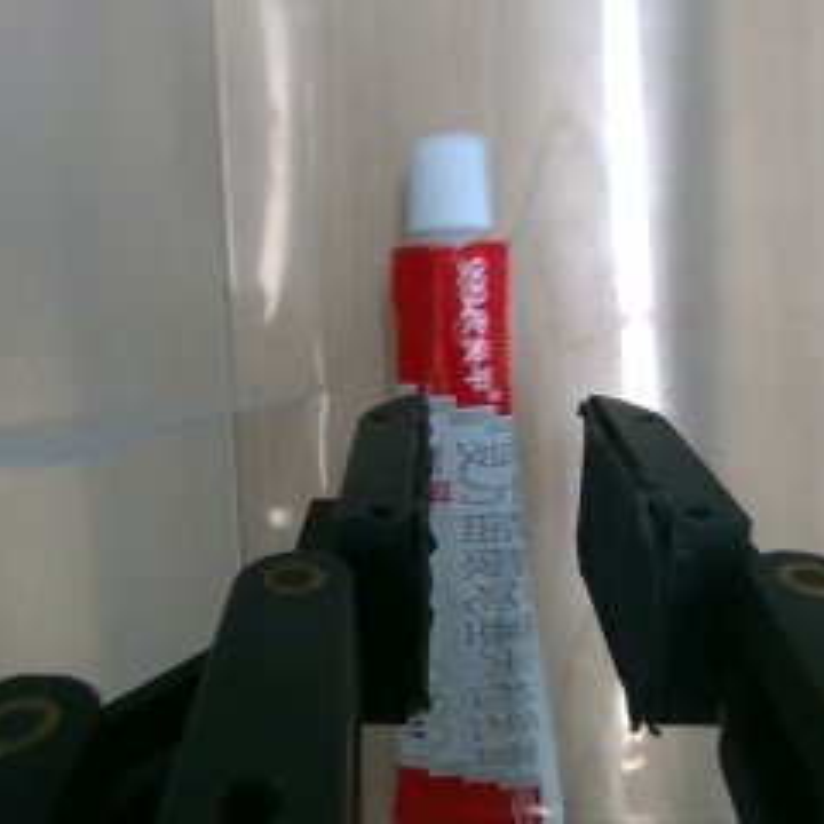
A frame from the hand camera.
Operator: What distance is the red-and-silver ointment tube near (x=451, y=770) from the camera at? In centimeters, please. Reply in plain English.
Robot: Maybe 9.6 cm.
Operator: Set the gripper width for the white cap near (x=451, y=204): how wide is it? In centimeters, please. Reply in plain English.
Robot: Looks like 1.2 cm.
